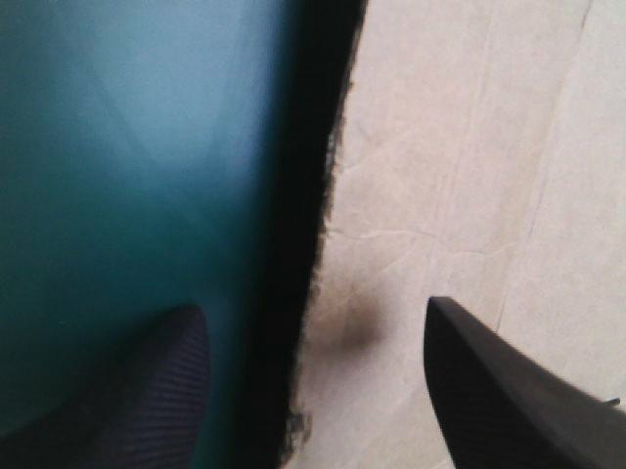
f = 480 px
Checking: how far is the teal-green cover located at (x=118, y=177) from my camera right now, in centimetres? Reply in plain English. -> About 10.1 cm from the camera.
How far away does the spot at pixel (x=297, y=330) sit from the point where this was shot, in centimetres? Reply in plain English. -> Close to 13.5 cm.
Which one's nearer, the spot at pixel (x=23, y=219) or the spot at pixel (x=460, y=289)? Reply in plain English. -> It's the spot at pixel (x=23, y=219).
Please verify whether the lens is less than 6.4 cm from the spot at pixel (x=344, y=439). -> No.
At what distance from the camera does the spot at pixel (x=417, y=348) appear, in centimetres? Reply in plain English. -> It's 16.3 cm away.
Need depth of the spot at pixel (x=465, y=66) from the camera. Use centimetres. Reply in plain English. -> Estimated at 13.9 cm.
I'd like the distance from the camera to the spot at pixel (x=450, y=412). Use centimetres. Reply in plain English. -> It's about 10.2 cm away.
